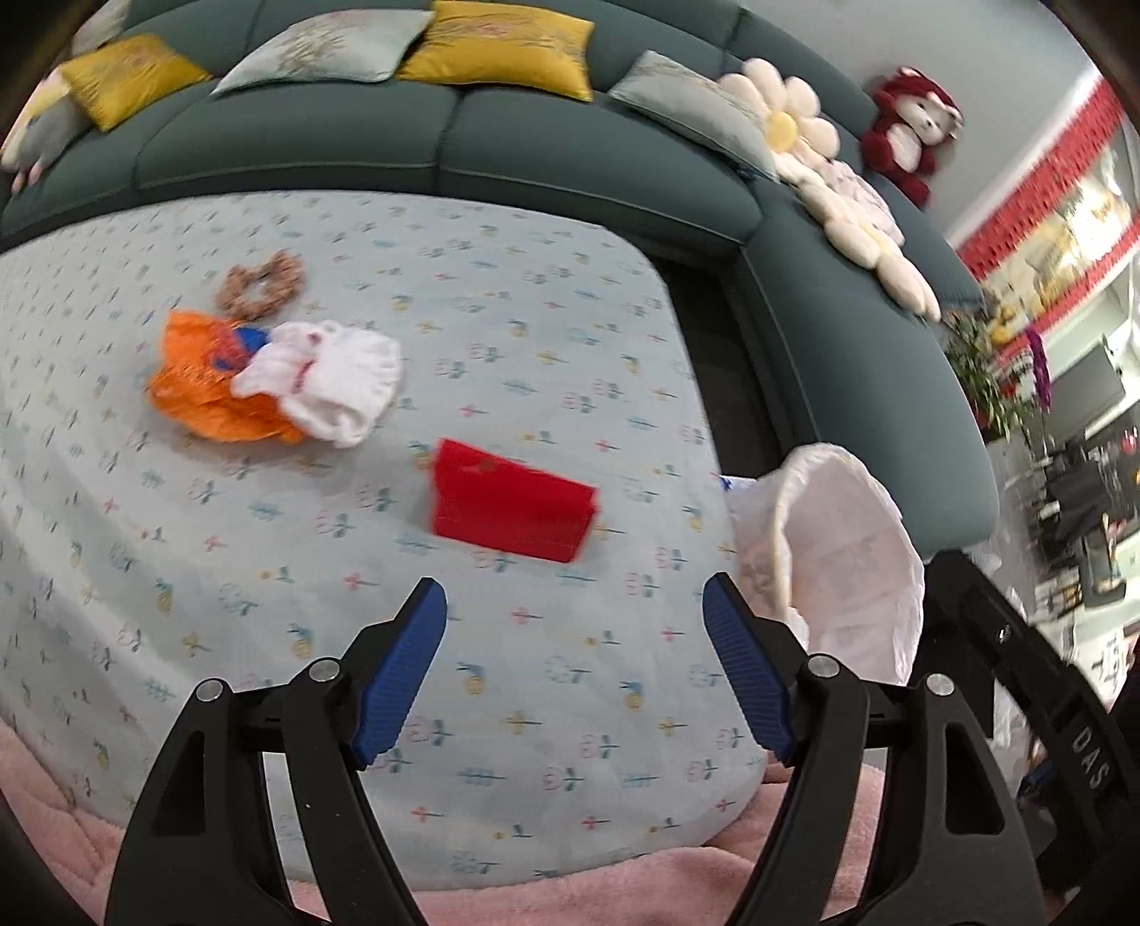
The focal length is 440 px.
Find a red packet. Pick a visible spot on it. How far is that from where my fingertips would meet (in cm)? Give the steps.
Where the fingertips would meet: at (570, 577), depth ≈ 13.1 cm
Red packet: at (496, 503), depth ≈ 23.8 cm
Forward = object depth - fingertip depth = 23.8 - 13.1 = 10.7 cm
Right of the fingertips ≈ -4.1 cm
Down from the fingertips ≈ -1.3 cm
Straight-line distance = sqrt(forward^2 + right^2 + down^2) = sqrt(10.7^2 + (-4.1)^2 + (-1.3)^2) = 11.5 cm
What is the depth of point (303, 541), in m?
0.218
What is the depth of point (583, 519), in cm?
24.9
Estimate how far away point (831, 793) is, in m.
0.043
